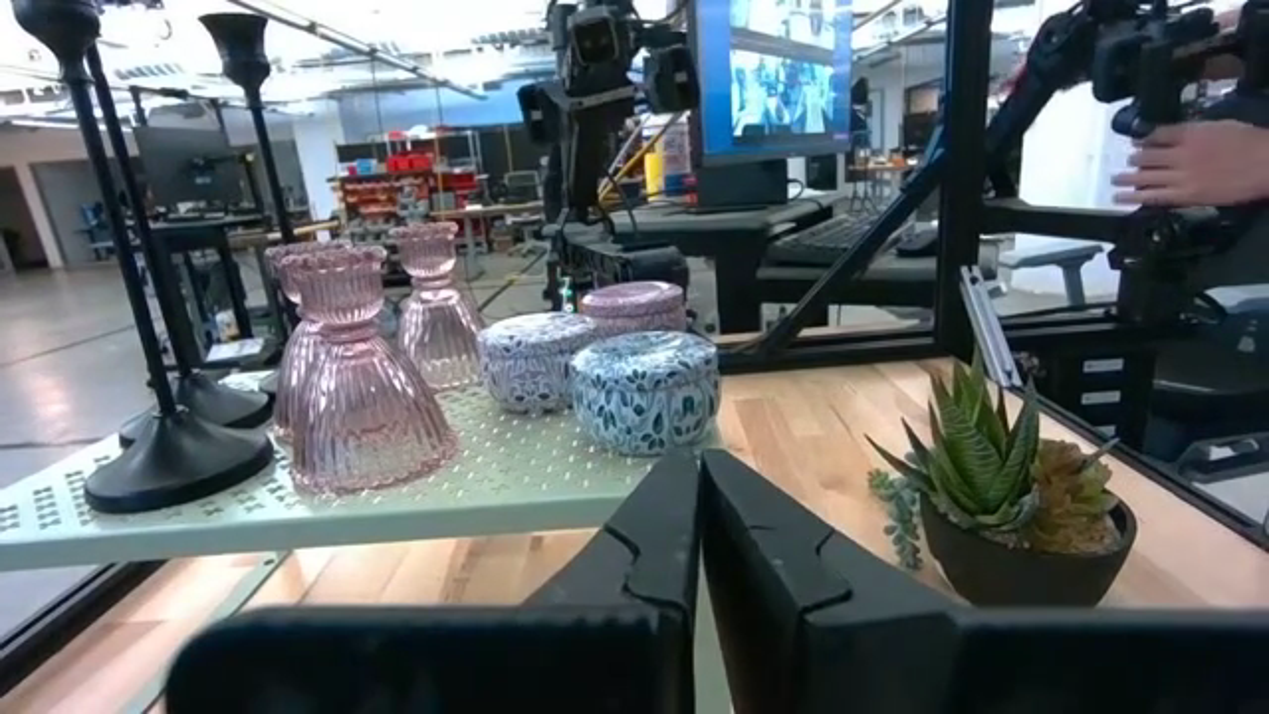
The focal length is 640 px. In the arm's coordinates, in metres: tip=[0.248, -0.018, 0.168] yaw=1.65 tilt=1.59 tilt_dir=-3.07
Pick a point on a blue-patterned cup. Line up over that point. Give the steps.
Blue-patterned cup: at (645, 373)
Going straight down, the gripper lands: below the image
Error right in the image ~ -0.011 m
Error up in the image ~ 0.139 m
Image right, in the arm's axes = (cos(yaw), sin(yaw)) = (cos(1.65), sin(1.65)) = (-0.079, 0.997)
Image up, in the arm's axes = (-sin(yaw), cos(yaw)) = (-0.997, -0.079)
Move = error right * image right + error up * image up = -0.011 * (-0.079, 0.997) + 0.139 * (-0.997, -0.079) = (-0.138, -0.022) m
Goal = tip + move = (0.248, -0.018) + (-0.138, -0.022) = (0.110, -0.040) m
Distance to move = sqrt((-0.138)**2 + (-0.022)**2) = 0.140 m
Lined up before moving (within 0.02 m)? 0.140 >= 0.02, so no
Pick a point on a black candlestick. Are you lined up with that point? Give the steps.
Black candlestick: at (191, 457)
Going straight down, the gripper lands: below the image
Error right in the image ~ -0.215 m
Error up in the image ~ 0.153 m
Image right, in the arm's axes = (cos(yaw), sin(yaw)) = (cos(1.65), sin(1.65)) = (-0.079, 0.997)
Image up, in the arm's axes = (-sin(yaw), cos(yaw)) = (-0.997, -0.079)
Move = error right * image right + error up * image up = -0.215 * (-0.079, 0.997) + 0.153 * (-0.997, -0.079) = (-0.136, -0.226) m
Goal = tip + move = (0.248, -0.018) + (-0.136, -0.226) = (0.112, -0.244) m
Distance to move = sqrt((-0.136)**2 + (-0.226)**2) = 0.264 m
Lined up (within 0.02 m)? 0.264 >= 0.02, so no
